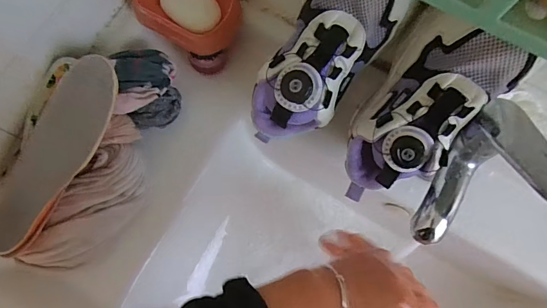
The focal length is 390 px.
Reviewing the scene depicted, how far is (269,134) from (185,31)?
0.155 metres

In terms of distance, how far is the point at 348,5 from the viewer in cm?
31.8

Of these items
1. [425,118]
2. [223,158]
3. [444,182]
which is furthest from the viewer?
[223,158]

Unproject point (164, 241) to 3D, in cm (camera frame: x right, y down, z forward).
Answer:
(-13.3, 10.7, 46.7)

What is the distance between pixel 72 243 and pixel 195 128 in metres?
0.189

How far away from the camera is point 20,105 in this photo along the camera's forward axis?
40.4cm

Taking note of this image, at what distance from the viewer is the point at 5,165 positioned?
1.403 ft

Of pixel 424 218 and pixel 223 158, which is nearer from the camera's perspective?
pixel 424 218

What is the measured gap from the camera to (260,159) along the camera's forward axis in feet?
1.792

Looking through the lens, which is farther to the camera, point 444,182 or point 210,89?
point 210,89

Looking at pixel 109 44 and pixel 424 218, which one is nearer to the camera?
pixel 424 218

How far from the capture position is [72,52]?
1.432 ft

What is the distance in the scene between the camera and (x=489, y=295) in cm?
54.0

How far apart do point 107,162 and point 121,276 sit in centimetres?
13.5

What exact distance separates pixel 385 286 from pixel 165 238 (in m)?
0.258

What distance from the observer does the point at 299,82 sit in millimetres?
332

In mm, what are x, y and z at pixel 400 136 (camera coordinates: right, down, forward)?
(111, -15, 344)

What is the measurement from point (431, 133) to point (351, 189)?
0.110 meters

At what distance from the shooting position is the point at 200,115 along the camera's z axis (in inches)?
19.09

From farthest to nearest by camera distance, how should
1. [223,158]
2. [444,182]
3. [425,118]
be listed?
[223,158] → [444,182] → [425,118]

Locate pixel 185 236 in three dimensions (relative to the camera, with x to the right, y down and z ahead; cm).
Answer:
(-11.2, 10.5, 48.9)

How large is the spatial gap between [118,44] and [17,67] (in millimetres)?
129

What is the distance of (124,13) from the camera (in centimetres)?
47.0
